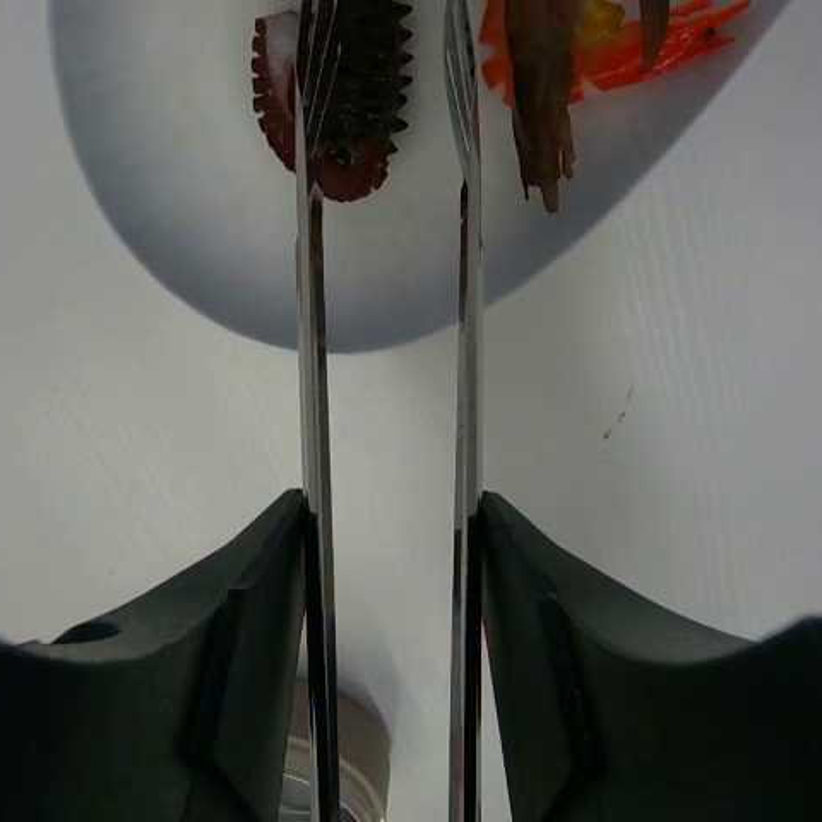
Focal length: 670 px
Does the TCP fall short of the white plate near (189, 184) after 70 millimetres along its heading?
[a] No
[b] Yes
b
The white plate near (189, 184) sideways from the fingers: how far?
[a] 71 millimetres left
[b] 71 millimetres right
a
